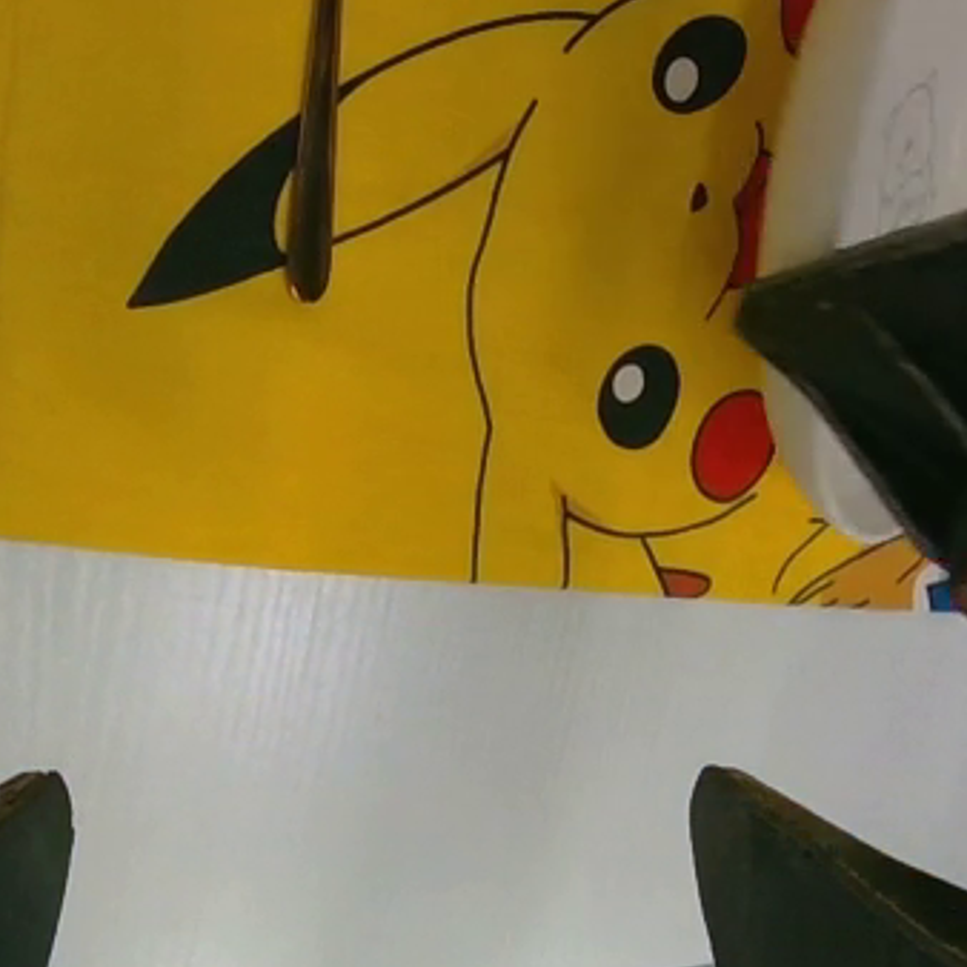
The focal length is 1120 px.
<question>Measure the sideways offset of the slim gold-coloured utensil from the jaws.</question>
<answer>left: 1.6 cm</answer>
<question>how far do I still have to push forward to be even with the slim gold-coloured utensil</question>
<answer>17.0 cm</answer>
